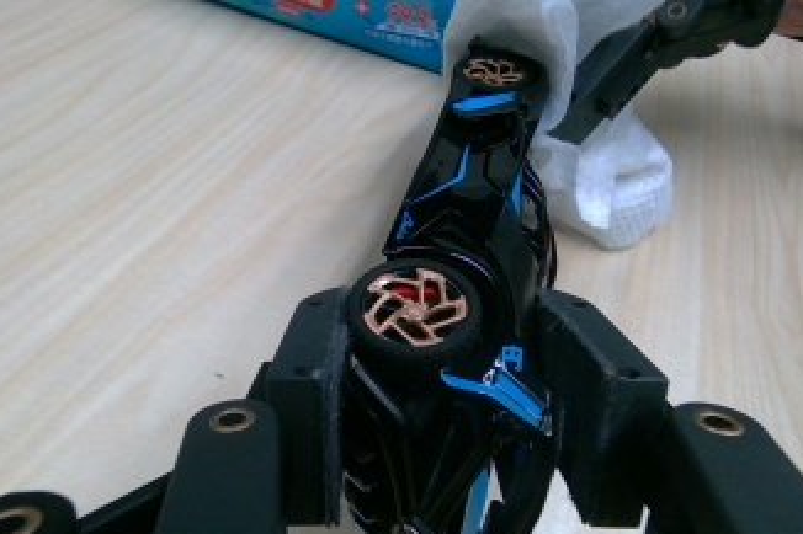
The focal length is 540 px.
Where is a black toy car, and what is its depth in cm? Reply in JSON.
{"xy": [447, 399], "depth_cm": 8.6}
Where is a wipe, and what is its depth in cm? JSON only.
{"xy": [607, 178], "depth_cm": 20.8}
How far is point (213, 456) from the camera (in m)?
0.062
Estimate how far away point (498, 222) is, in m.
0.110
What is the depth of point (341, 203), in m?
0.207
